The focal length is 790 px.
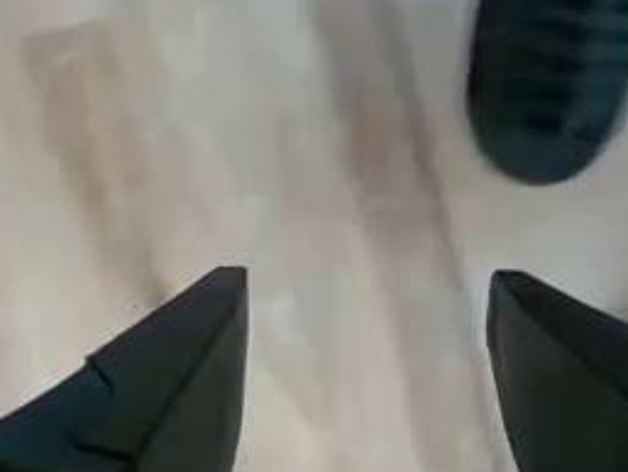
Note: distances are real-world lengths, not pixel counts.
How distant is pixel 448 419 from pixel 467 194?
0.170 ft

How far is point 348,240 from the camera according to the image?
0.176 m

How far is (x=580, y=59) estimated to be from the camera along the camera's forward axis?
0.146 m

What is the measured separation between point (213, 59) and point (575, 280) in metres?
0.091

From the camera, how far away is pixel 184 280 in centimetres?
18.7

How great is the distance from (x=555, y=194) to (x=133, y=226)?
95 millimetres

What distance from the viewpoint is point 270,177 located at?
176 mm

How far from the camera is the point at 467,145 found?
16.5 cm

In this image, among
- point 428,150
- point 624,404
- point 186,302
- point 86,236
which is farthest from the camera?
point 86,236

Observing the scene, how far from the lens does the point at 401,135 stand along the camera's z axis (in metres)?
0.167

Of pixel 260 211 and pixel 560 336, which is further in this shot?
pixel 260 211

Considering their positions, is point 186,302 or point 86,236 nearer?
point 186,302

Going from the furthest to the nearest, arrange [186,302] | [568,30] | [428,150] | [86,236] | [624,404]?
[86,236] > [428,150] > [568,30] > [186,302] > [624,404]

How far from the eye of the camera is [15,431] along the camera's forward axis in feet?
0.210

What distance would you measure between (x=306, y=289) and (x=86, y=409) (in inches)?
4.52

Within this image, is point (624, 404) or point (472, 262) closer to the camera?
point (624, 404)

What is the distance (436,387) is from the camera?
181 millimetres

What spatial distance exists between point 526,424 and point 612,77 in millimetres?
80

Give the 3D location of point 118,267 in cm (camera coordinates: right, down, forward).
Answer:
(-4.7, 0.7, 18.9)

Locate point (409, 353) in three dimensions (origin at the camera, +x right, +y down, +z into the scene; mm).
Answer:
(21, 26, 180)

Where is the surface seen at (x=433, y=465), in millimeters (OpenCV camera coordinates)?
(27, 52, 185)

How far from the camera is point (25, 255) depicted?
194 mm

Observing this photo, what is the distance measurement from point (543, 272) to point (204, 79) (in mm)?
84
